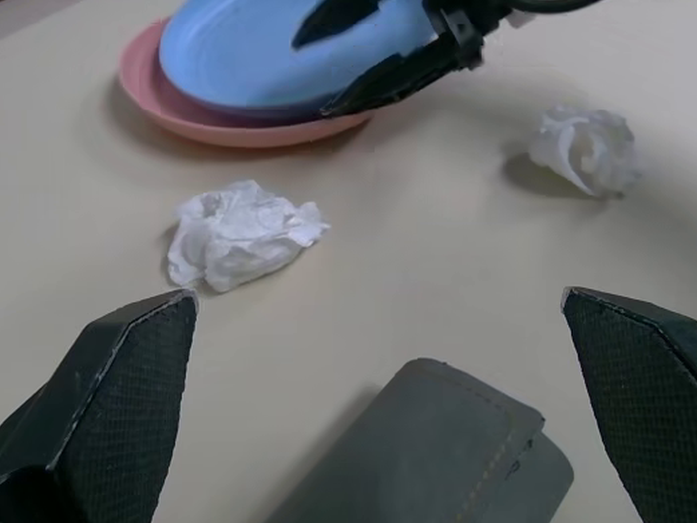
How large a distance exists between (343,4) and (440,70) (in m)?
0.079

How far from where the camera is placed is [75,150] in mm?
324

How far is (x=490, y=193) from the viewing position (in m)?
0.291

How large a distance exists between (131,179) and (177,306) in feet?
0.785

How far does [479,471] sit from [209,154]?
0.241 metres

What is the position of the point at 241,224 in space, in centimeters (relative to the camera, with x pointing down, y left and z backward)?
(-1.7, 4.9, -23.9)

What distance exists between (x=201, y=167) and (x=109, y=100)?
113mm

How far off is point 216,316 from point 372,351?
72mm

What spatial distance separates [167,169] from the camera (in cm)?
30.8

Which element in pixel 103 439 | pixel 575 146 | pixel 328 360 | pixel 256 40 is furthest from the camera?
pixel 256 40

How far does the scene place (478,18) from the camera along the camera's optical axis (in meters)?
0.261

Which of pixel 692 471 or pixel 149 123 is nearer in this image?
pixel 692 471

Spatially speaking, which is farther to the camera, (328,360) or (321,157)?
(321,157)

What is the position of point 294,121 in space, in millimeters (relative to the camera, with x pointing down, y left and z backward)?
(-85, 32, -317)

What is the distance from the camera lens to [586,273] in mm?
250

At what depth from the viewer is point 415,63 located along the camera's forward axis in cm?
27.4

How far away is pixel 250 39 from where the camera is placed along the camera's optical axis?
39.1 cm

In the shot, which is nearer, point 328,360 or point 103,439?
point 103,439

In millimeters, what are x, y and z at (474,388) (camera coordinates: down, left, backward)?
(40, -40, -168)

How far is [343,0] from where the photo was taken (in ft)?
1.004

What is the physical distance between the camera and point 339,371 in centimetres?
21.5

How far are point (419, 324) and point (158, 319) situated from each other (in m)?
0.161

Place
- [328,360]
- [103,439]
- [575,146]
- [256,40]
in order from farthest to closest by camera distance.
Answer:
[256,40], [575,146], [328,360], [103,439]
